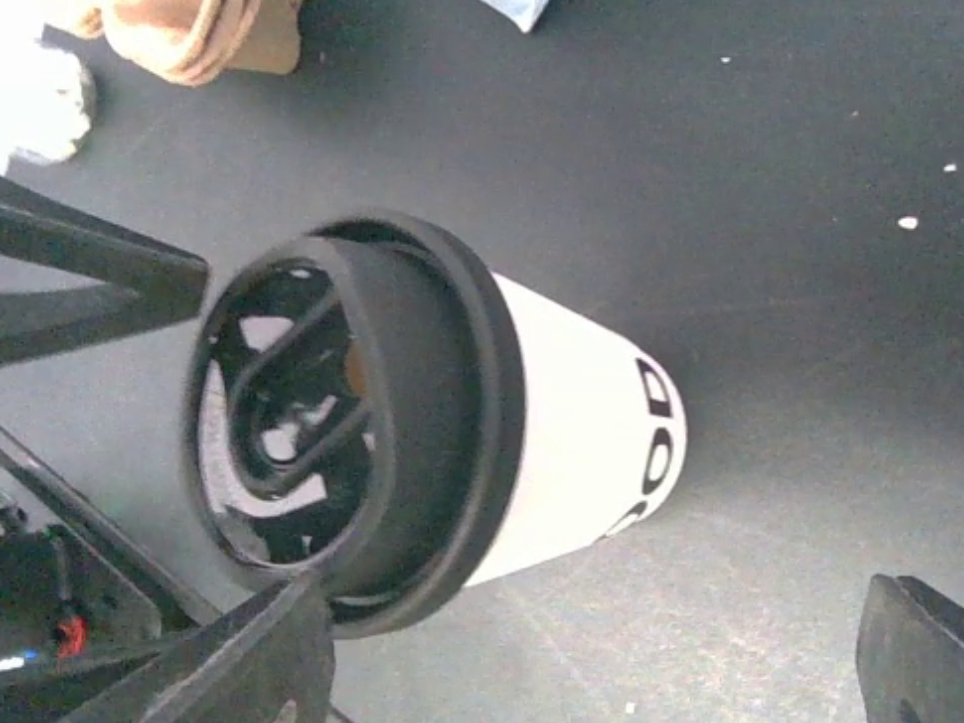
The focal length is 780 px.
### tool tip to the cup at (412, 430), distance please
5.3 cm

